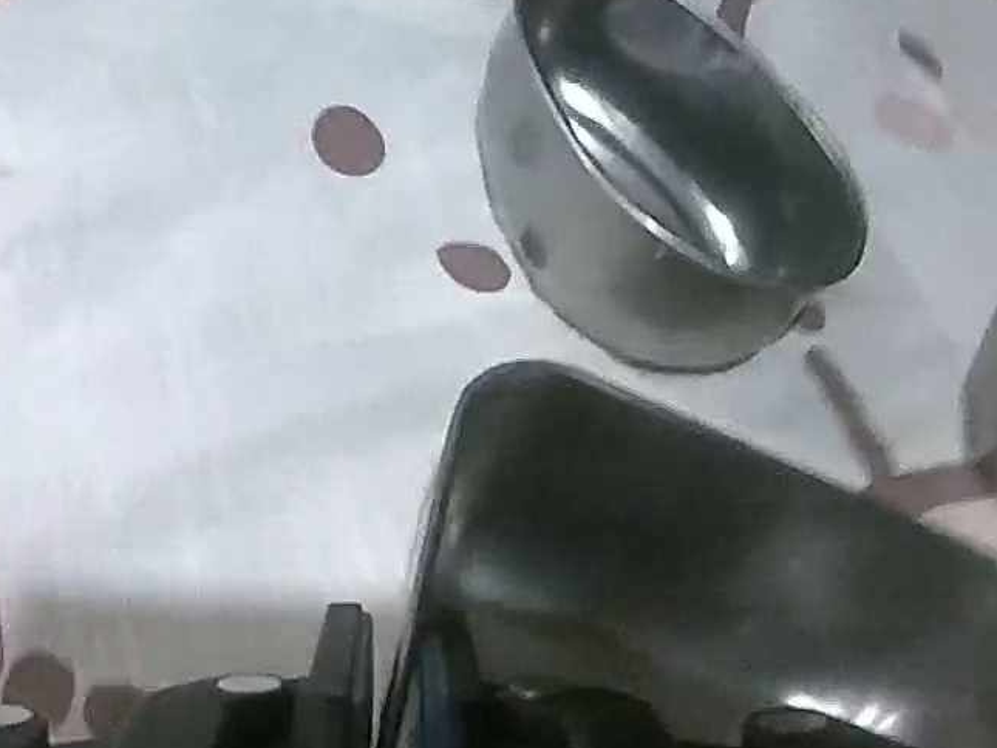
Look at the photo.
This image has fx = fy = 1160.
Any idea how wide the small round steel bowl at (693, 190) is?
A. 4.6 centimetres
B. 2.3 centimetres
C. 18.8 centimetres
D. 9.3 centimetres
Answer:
D
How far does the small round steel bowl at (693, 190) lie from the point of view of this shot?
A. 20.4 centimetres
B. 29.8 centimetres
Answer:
B
